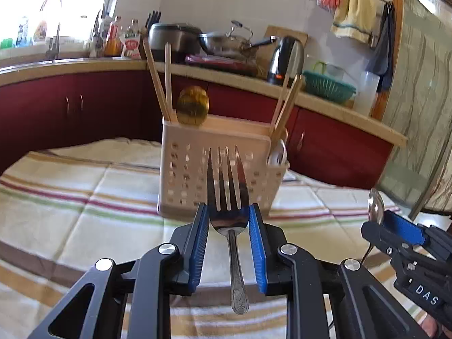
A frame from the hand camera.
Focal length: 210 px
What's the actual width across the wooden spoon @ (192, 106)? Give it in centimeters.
3.8

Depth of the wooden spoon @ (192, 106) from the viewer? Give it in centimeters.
22.8

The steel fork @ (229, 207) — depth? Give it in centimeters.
12.3

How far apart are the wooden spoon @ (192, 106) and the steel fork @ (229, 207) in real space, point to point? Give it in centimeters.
14.3

